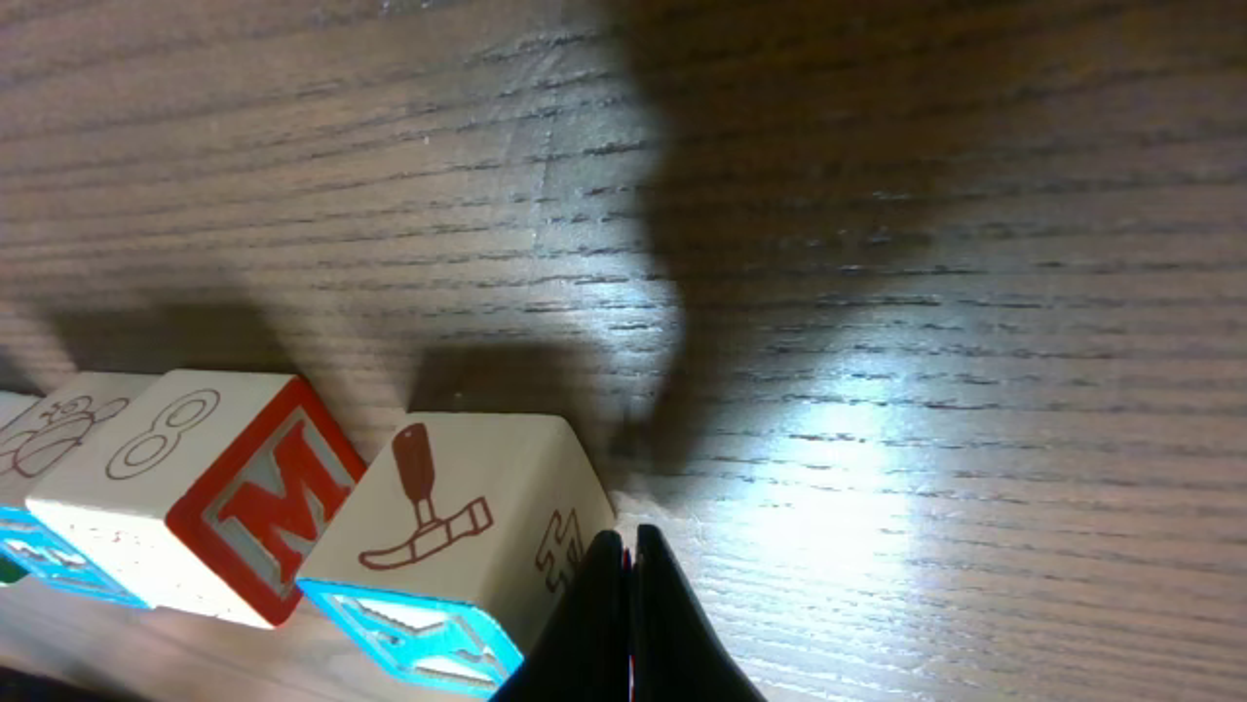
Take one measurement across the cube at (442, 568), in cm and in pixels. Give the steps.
True span: about 4.4 cm
Opposite edges: (378, 662), (546, 418)
Span in pixels = sqrt((546 - 378)^2 + (662 - 418)^2) = 296 px
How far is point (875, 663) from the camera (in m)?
0.12
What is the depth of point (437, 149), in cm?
6.9
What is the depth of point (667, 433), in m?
0.09
